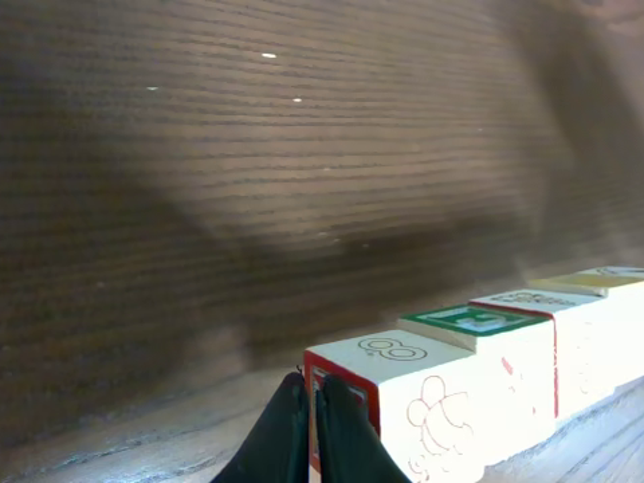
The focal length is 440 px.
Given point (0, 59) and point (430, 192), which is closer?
point (0, 59)

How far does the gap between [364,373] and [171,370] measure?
6.1cm

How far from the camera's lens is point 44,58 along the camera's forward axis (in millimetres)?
111

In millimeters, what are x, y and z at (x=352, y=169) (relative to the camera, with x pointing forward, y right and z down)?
(167, 11, -27)

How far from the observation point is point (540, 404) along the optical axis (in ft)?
0.370

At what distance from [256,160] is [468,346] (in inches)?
3.41

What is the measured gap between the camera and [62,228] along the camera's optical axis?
4.32 inches

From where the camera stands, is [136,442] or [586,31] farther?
[586,31]

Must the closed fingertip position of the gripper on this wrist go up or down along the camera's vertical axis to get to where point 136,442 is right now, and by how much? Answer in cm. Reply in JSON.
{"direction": "down", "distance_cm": 1.9}

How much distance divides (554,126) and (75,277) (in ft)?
0.876

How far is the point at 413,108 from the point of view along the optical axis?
19.2 cm

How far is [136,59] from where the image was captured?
0.410 ft

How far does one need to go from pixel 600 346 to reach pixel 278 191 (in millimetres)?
110

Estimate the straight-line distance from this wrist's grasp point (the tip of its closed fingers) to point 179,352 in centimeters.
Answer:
4.7

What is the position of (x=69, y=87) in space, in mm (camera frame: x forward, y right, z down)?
(114, -67, -41)

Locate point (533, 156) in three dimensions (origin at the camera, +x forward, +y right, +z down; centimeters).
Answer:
(24.6, 11.9, -4.8)

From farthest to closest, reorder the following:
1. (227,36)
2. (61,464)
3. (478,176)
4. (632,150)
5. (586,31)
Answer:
(632,150) > (586,31) > (478,176) > (227,36) > (61,464)

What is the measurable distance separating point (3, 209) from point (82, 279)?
0.96 inches

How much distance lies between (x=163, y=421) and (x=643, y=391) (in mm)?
314

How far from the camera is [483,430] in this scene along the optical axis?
0.101 m

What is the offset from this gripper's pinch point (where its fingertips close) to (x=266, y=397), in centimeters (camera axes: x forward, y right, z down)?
(4.1, -1.5, 1.5)

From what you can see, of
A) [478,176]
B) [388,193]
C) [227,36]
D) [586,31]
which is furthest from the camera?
[586,31]

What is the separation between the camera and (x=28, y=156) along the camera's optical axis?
0.107 metres

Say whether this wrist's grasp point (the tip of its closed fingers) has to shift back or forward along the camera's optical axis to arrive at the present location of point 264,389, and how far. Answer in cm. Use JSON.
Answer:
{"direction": "forward", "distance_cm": 4.1}

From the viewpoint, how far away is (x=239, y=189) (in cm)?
13.9

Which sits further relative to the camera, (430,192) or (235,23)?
(430,192)

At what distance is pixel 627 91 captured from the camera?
0.336 metres
